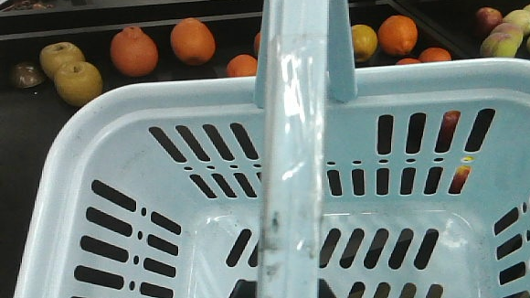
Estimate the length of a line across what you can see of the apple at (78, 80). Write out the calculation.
Actual span: about 8.2 cm
Endpoints: (58, 93), (97, 69)
Span in the image = sqrt((97 - 58)^2 + (93 - 69)^2) = 46 px
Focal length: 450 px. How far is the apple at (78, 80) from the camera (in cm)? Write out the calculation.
Depth = focal length * actual span / span in the image = 450 * 8.2 / 46 = 80.2 cm
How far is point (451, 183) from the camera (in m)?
0.31
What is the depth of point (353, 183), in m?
0.32
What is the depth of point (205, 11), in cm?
108.6
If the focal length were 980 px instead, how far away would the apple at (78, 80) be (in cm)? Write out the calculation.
Depth = focal length * actual span / span in the image = 980 * 8.2 / 46 = 174.7 cm
